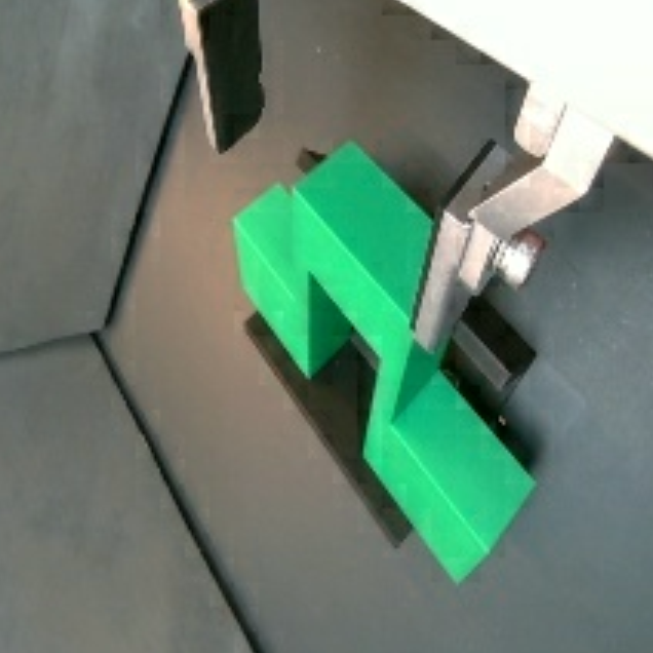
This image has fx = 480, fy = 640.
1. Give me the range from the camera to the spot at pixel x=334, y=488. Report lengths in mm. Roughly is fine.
288 mm
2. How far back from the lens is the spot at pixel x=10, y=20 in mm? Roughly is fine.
310 mm
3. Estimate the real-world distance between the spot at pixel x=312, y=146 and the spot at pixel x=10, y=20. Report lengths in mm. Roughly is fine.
223 mm
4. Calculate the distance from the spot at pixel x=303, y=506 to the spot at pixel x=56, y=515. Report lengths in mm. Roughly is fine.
203 mm
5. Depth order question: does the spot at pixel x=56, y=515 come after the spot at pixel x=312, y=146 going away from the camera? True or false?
true
